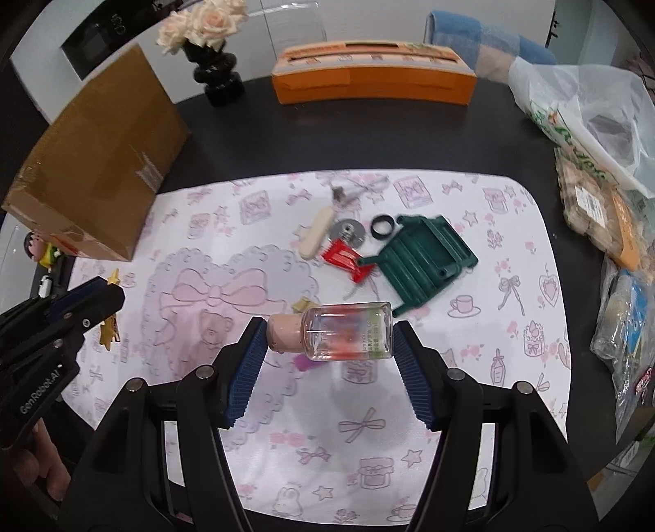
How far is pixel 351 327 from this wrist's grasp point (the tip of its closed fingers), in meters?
0.014

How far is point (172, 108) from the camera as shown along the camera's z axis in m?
0.325

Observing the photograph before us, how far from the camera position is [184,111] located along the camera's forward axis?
1.493ft

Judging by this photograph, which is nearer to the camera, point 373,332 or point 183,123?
point 373,332

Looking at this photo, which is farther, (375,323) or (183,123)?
(183,123)

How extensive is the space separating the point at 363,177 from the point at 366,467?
324 millimetres

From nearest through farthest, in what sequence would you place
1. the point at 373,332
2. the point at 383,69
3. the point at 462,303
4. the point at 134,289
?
the point at 373,332 < the point at 462,303 < the point at 134,289 < the point at 383,69

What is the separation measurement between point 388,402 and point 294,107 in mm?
448

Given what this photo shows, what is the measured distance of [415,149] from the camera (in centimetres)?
30.5

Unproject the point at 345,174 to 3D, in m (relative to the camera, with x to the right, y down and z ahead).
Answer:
(0.021, -0.106, 0.300)

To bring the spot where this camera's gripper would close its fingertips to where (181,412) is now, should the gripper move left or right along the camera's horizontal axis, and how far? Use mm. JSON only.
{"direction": "left", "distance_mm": 44}

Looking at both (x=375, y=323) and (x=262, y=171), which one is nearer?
(x=375, y=323)

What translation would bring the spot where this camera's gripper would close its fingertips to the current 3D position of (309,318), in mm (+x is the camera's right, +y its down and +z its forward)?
(-11, -6, -3)

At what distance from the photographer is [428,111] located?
33.7 centimetres

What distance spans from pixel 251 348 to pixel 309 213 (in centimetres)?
21.0

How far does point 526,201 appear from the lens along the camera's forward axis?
0.836ft

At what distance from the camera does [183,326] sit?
9.88 inches

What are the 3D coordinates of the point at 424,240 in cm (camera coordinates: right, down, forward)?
(8.5, -1.7, 21.3)

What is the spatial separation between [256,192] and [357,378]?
0.821 ft

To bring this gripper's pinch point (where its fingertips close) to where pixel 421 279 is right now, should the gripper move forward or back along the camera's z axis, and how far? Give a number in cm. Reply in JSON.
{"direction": "forward", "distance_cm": 8.6}

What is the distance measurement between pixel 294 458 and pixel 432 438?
0.131 meters

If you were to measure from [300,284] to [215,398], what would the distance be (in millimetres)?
190

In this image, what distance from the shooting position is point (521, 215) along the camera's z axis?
0.817 feet

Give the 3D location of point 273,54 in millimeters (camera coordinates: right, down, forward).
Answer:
(-226, -838, 759)

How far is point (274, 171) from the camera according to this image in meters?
0.320

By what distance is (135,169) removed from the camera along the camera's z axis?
0.271 metres

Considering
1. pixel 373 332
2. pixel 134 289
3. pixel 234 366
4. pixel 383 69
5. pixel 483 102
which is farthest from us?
pixel 483 102
